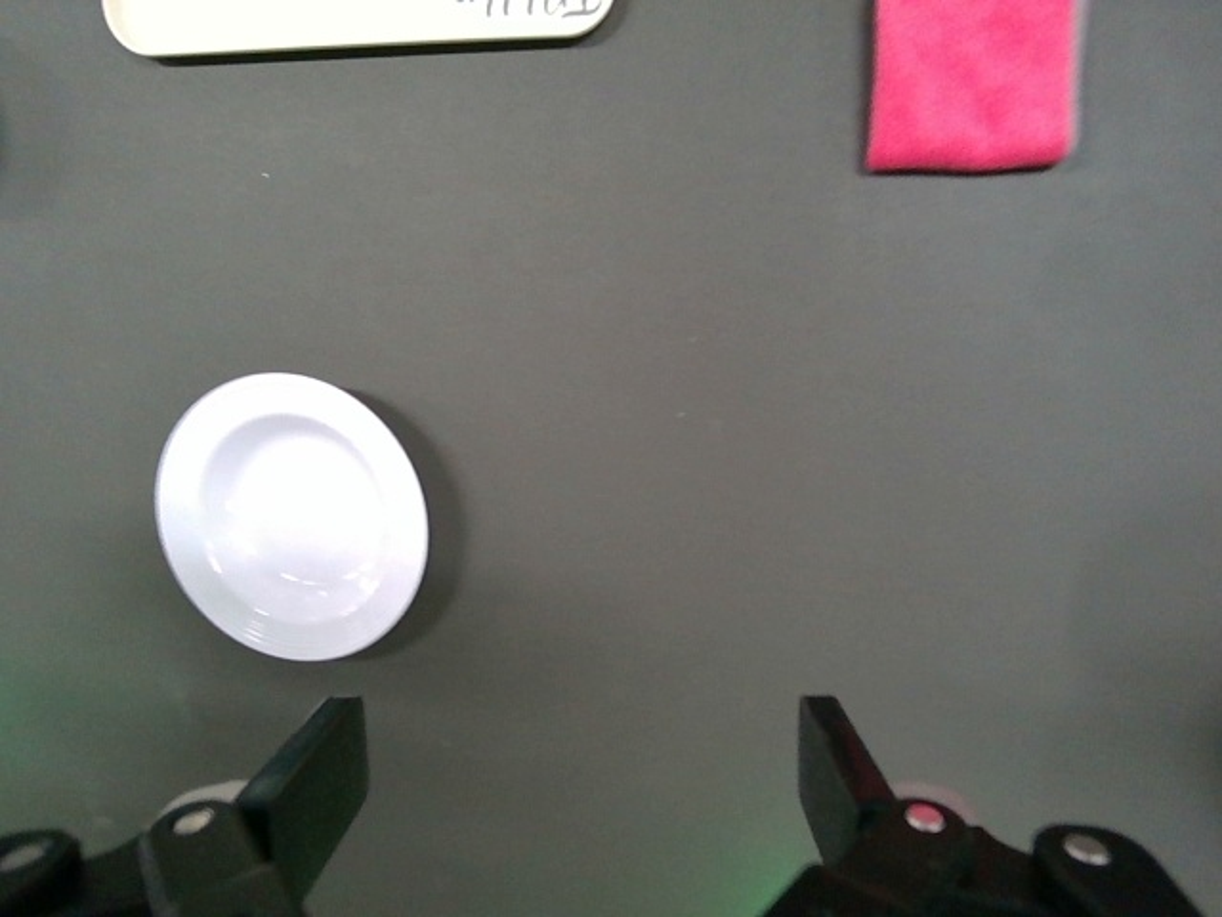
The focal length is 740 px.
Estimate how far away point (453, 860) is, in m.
0.618
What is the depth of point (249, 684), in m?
0.621
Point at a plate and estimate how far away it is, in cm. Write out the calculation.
Position in the image: (291, 497)
Endpoints: (187, 412), (396, 621)
Apparent span = √((396 - 187)² + (621 - 412)²) = 296 px
Real span ≈ 22.3 cm
Distance = focal length · real span / apparent span = 740 · 22.3 / 296 = 55.8 cm
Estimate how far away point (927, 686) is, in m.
0.529
